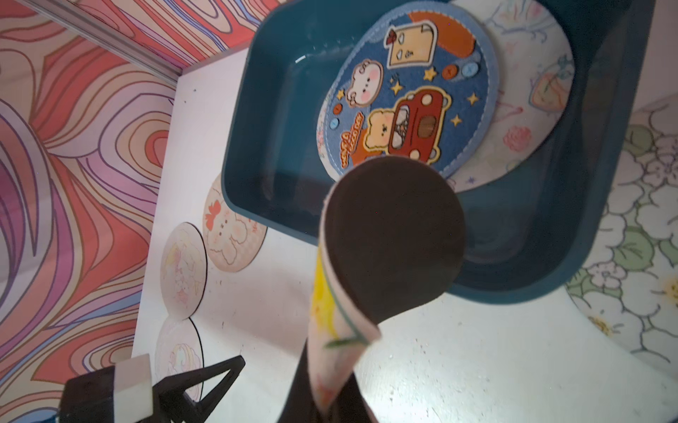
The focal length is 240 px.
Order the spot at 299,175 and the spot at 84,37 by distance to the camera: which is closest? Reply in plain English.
The spot at 299,175, it seems.
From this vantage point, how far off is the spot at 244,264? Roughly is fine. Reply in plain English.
The spot at 244,264 sits about 0.38m away.
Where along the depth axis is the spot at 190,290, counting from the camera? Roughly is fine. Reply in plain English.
It's roughly 0.46m from the lens.
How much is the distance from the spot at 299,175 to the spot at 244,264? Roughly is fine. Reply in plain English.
Somewhere around 0.17m.
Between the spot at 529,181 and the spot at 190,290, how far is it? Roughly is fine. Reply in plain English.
Close to 0.53m.
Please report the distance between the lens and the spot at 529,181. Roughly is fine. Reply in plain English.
Approximately 0.20m.
